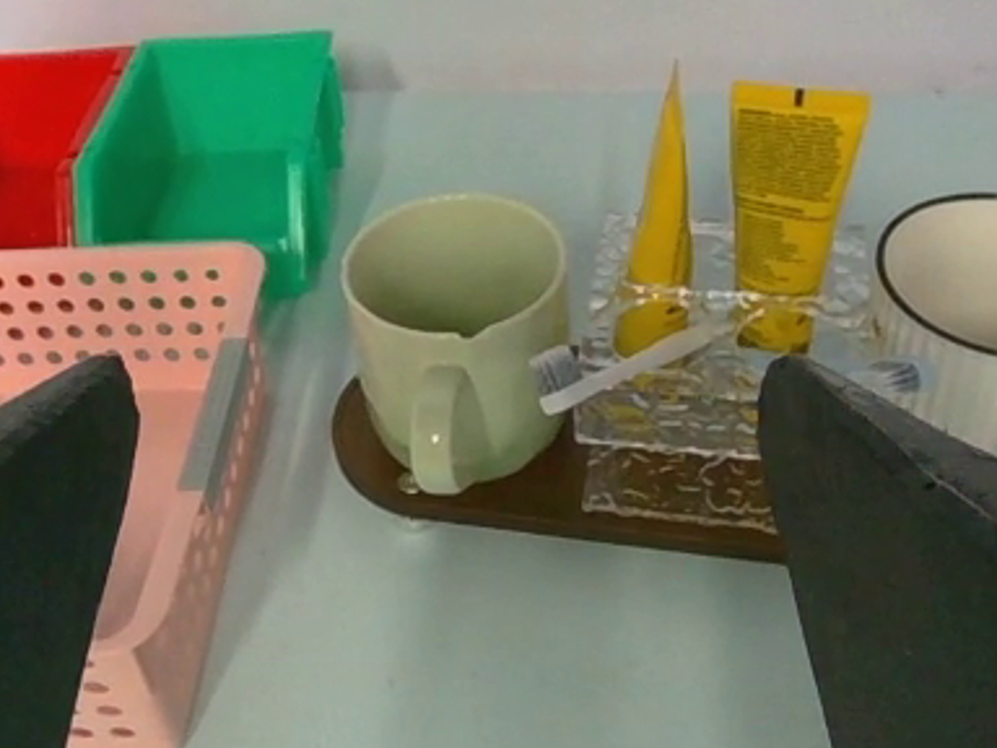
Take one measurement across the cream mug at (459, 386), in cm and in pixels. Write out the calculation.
Physical size ≈ 11.9 cm
Endpoints: (452, 196), (464, 490)
Size in pixels = √((464 - 452)² + (490 - 196)²) = 294 px
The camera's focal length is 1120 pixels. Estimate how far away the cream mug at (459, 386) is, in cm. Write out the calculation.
Depth = focal length · physical size / size in pixels = 1120 · 11.9 / 294 = 45.3 cm
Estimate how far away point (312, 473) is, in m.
0.49
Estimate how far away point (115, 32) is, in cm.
81.2
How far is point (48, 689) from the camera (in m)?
0.12
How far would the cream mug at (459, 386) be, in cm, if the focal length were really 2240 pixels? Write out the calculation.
Depth = focal length · physical size / size in pixels = 2240 · 11.9 / 294 = 90.7 cm
